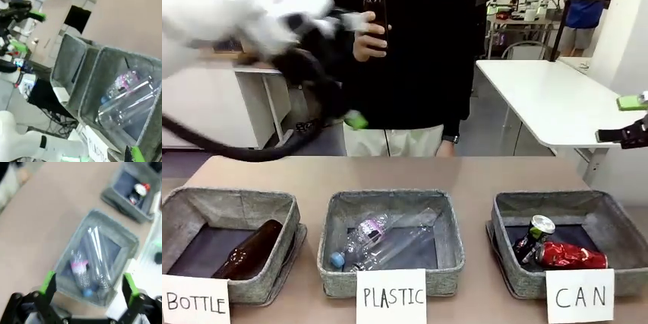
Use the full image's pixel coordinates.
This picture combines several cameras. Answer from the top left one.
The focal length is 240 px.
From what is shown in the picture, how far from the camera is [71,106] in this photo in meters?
0.810

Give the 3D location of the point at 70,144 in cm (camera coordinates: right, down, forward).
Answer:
(-3.9, 26.4, 99.2)

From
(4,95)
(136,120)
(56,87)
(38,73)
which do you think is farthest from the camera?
(4,95)

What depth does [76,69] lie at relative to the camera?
101.4 cm

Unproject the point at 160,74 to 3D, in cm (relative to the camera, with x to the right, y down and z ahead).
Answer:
(19.0, -1.6, 56.6)

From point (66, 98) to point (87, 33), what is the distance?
1.237 ft

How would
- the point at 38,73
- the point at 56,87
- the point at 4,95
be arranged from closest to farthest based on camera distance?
the point at 56,87 → the point at 38,73 → the point at 4,95

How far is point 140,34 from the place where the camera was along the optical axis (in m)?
0.736

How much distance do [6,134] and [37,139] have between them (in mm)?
139

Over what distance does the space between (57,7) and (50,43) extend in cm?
48.9

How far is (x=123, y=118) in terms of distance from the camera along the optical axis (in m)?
0.651

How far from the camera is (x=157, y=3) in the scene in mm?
702

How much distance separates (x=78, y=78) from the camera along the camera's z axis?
776 millimetres

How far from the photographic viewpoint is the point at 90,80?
27.68 inches

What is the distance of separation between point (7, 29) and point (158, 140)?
415 millimetres

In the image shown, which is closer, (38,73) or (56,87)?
(56,87)

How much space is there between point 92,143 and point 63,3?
1.986 metres

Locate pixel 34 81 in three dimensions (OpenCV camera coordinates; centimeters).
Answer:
(-33.9, -0.1, 177.9)

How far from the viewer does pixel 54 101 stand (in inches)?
72.84

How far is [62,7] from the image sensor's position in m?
2.320

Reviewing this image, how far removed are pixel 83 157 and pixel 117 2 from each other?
0.641 m

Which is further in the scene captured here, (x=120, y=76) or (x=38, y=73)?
(x=38, y=73)
